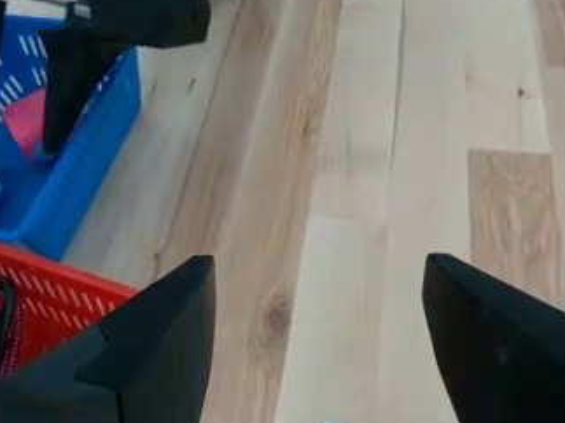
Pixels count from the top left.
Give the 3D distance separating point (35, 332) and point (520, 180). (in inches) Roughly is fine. ~11 in
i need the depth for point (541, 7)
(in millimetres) 404 mm or so.
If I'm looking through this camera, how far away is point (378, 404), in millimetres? 262 mm from the camera.
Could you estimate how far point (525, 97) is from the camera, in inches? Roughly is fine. It's about 14 in away.
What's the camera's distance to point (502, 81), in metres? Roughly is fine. It's about 0.37 m away.
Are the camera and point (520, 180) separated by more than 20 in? No
